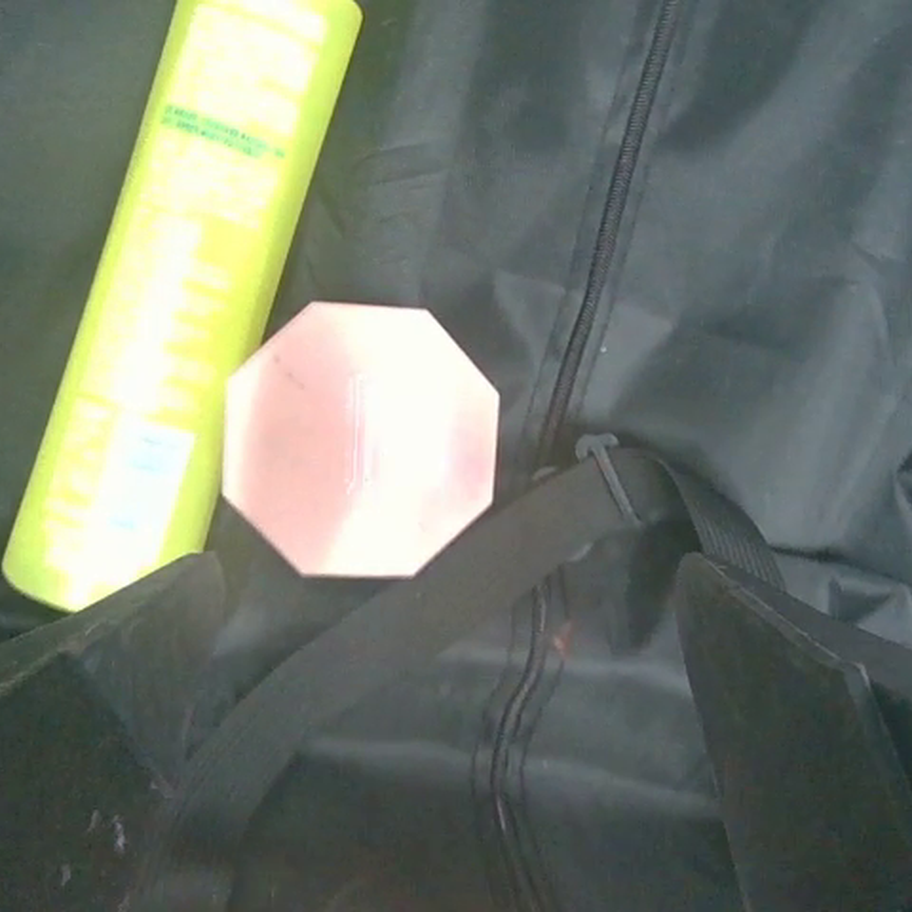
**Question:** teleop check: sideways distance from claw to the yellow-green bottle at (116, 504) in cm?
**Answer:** left by 8.3

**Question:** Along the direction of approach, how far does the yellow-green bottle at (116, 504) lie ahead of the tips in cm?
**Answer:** 4.5

